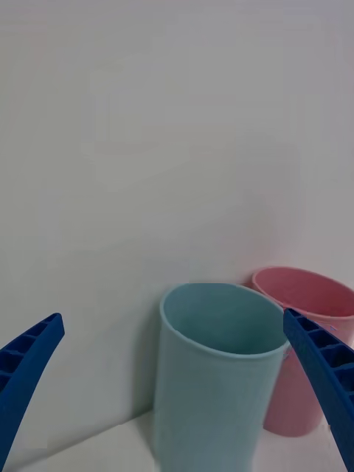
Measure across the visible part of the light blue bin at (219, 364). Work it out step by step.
True span ≈ 13.7 cm
Edge pixels: (157, 375), (275, 382)
Apparent span = sqrt((275 - 157)^2 + (382 - 375)^2) = 118 px
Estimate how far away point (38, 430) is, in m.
0.370
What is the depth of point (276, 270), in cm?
51.8
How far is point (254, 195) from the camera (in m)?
0.449
